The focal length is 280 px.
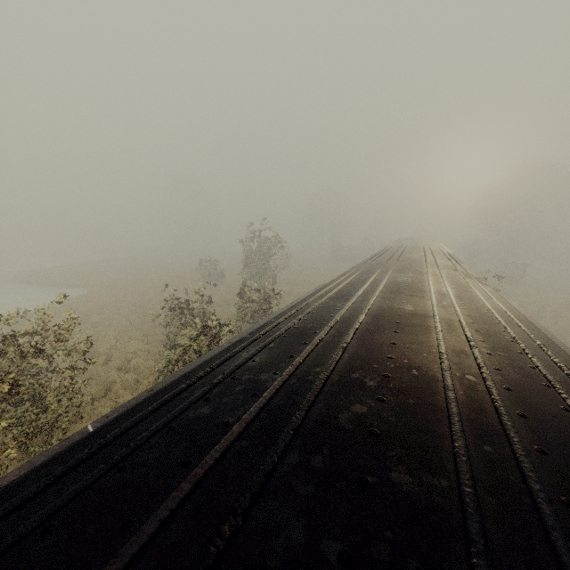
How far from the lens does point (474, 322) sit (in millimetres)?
3619

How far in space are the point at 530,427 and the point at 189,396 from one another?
7.48ft

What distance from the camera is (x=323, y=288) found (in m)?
6.16

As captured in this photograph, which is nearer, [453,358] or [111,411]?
[111,411]

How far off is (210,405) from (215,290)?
26.7m

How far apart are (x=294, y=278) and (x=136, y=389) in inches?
957

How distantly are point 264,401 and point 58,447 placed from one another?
132 cm

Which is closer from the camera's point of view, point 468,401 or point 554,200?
point 468,401

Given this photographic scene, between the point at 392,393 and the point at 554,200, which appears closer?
the point at 392,393

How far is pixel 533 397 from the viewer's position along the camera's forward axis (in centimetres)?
209

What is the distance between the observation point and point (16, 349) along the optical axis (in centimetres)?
671

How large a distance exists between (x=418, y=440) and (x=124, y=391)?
472 inches

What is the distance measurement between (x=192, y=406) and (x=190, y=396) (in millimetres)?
174

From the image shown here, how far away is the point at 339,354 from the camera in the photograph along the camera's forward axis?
2.50 meters

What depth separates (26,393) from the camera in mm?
7613

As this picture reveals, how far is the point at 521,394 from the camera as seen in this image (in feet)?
6.89

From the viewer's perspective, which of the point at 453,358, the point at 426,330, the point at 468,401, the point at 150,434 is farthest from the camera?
the point at 426,330

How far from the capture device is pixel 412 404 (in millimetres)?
1835

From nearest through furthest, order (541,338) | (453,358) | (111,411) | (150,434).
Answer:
(150,434), (111,411), (453,358), (541,338)

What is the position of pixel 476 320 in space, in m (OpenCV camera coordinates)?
(2.52, 0.46, 3.75)
